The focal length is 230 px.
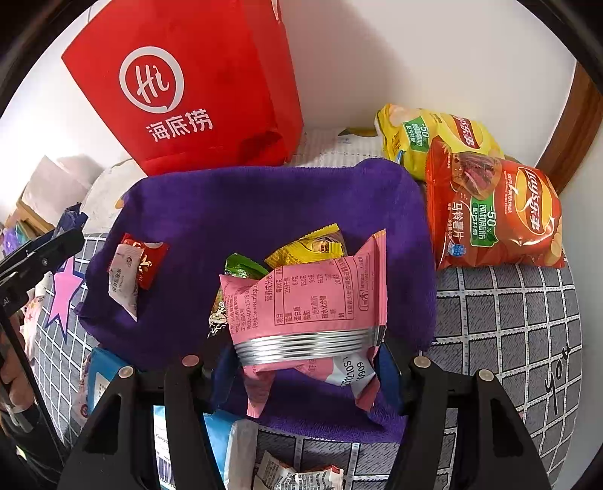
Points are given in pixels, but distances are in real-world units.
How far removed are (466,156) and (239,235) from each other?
225 mm

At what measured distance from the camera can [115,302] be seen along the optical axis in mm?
201

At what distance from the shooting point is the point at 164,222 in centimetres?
24.2

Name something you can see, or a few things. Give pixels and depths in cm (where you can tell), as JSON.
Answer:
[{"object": "towel", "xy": [264, 211], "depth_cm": 22.4}, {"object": "cloth", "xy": [509, 320]}]

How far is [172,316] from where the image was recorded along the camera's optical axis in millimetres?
191

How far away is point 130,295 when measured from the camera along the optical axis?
0.182 m

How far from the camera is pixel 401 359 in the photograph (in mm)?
76

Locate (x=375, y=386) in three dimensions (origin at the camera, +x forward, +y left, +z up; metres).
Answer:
(0.090, -0.031, -0.059)

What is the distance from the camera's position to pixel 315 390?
0.495 ft

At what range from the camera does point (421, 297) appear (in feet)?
0.452

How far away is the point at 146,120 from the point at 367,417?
1.134ft

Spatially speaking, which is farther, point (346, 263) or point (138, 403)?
point (346, 263)

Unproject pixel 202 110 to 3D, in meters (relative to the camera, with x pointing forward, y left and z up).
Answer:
(0.175, 0.100, 0.141)

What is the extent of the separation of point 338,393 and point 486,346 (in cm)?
13.3

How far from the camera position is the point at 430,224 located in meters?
0.170

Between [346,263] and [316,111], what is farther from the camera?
[316,111]

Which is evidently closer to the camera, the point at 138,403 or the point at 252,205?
the point at 138,403

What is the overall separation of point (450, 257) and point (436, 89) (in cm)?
24.6
